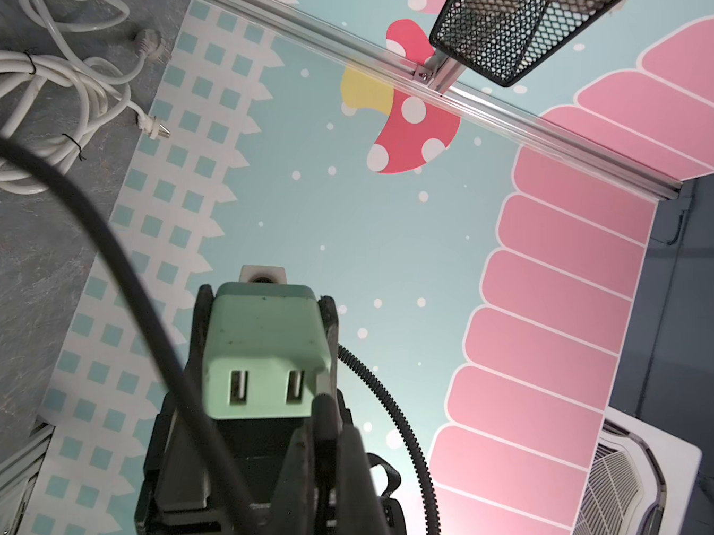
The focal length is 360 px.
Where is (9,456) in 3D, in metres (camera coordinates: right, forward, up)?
(-0.474, 0.451, -0.241)

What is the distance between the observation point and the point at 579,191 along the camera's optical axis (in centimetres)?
72.7

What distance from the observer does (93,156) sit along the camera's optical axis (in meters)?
0.41

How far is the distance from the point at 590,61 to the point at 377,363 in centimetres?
53.6

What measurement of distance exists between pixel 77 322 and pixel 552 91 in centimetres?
85.9

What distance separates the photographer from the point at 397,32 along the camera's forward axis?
0.58 m

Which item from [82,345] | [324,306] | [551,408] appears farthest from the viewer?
[551,408]

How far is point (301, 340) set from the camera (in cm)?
12.2

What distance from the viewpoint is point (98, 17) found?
13.39 inches

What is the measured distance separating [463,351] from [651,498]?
1536 mm

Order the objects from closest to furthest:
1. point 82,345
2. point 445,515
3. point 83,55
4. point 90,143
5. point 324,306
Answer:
point 324,306 < point 83,55 < point 90,143 < point 82,345 < point 445,515

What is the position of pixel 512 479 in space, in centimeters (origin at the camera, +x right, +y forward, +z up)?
(27.2, 68.5, -35.4)

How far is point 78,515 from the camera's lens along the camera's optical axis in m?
0.55

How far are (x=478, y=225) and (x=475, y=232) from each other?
0.56 inches

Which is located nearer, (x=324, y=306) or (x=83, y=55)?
(x=324, y=306)

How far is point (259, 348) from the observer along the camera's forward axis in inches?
4.58

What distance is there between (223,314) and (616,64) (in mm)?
632

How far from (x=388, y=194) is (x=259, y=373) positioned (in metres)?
0.57

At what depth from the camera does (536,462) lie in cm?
69.4

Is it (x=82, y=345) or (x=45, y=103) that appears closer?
(x=45, y=103)

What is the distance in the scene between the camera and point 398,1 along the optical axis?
515mm

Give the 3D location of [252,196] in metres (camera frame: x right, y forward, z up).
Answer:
(-0.185, 0.604, 0.117)

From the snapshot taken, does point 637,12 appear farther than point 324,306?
Yes
